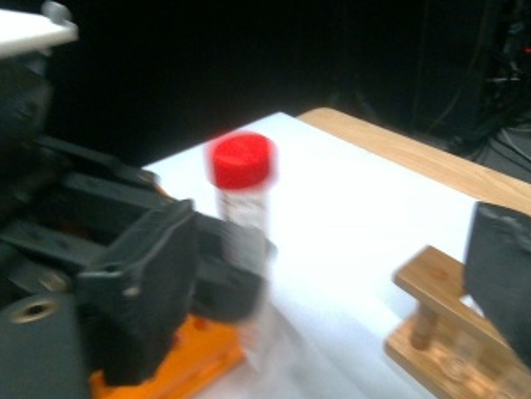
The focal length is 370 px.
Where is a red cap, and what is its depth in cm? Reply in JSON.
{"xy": [240, 152], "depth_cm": 11.0}
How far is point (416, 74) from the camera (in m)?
1.467
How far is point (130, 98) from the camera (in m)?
0.994
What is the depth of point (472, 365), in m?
0.224
